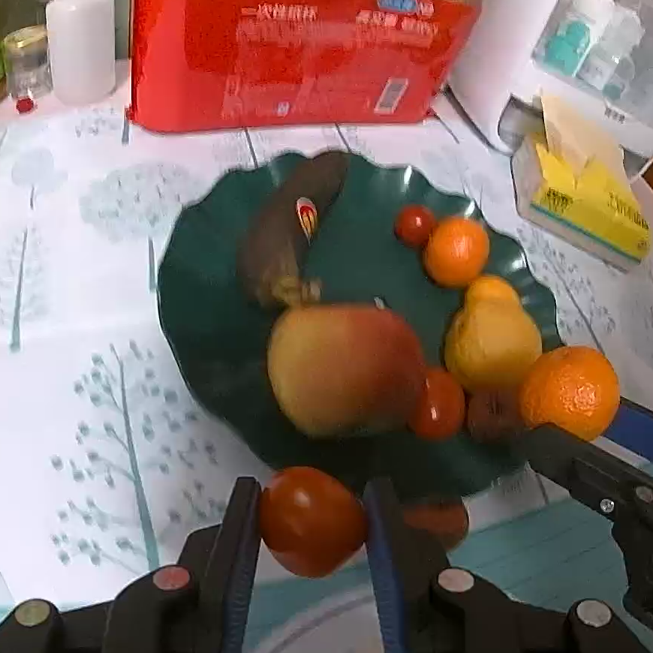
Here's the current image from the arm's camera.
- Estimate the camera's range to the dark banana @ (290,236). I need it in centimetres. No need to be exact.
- That's 24 centimetres.
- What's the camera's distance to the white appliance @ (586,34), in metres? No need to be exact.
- It's roughly 0.33 metres from the lens.
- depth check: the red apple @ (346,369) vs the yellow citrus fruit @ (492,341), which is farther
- My answer is the yellow citrus fruit.
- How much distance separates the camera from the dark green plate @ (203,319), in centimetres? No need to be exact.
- Close to 22 centimetres.
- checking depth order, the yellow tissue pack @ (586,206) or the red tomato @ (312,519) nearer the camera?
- Closer: the red tomato
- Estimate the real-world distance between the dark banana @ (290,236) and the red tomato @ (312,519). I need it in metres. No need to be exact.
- Approximately 0.17 metres.
